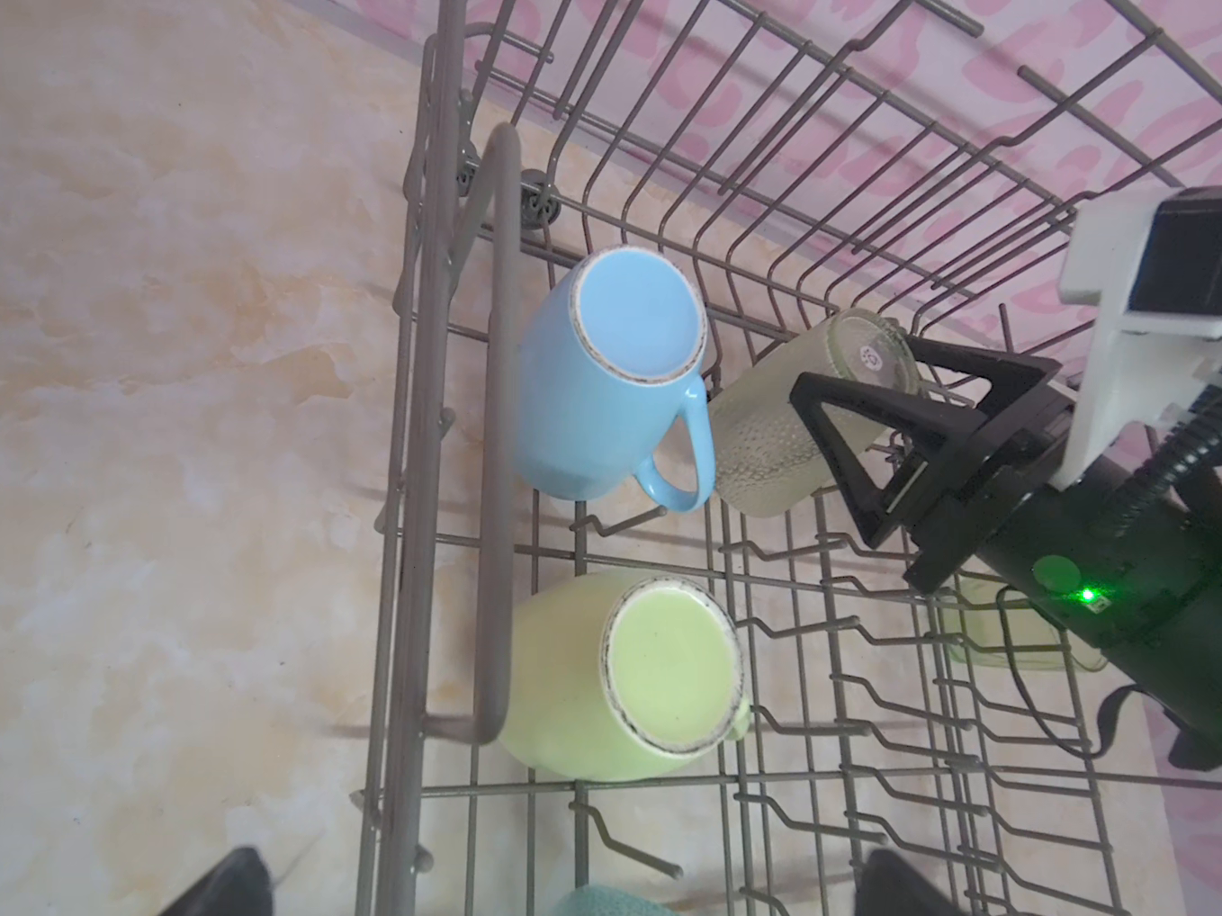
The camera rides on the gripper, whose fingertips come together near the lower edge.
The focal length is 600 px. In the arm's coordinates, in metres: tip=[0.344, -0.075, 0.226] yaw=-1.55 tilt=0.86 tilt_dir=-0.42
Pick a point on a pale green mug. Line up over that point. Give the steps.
Pale green mug: at (630, 684)
Where the gripper would land: (339, 788)
Offset right in the picture ≈ 0.067 m
Offset up in the picture ≈ 0.037 m
Picture right, in the arm's axes = (cos(yaw), sin(yaw)) = (cos(-1.55), sin(-1.55)) = (0.021, -1.000)
Picture up, in the arm's axes = (-sin(yaw), cos(yaw)) = (1.000, 0.021)
Move = offset right × picture right + offset up × picture up = 0.067 × (0.021, -1.000) + 0.037 × (1.000, 0.021) = (0.038, -0.066) m
New position = tip + move = (0.344, -0.075) + (0.038, -0.066) = (0.382, -0.141) m
Distance to move = √(0.038² + (-0.066)²) = 0.076 m
Lined up already (within 0.02 m)? 0.076 ≥ 0.02, so no
